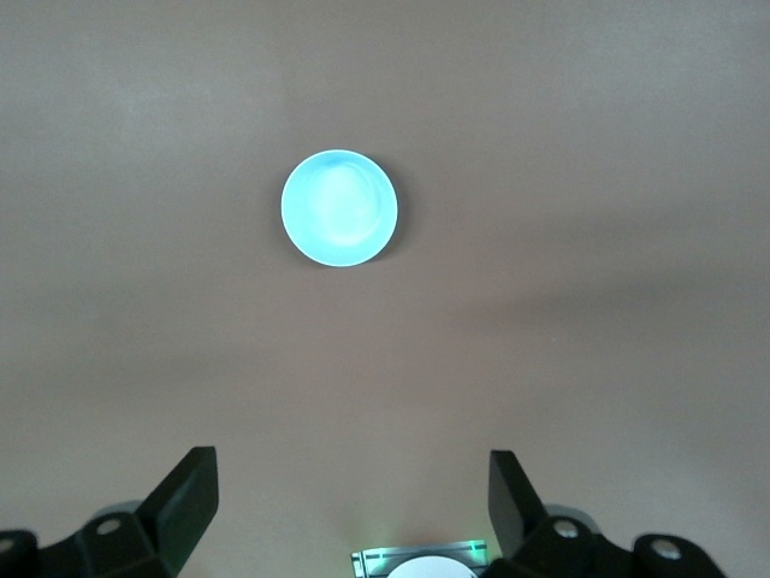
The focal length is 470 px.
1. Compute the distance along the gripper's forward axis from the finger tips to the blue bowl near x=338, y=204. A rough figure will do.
Roughly 37 cm ahead of the tips.
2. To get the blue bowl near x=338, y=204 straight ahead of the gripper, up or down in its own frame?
Move up.
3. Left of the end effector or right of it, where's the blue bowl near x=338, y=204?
Left, that's it.
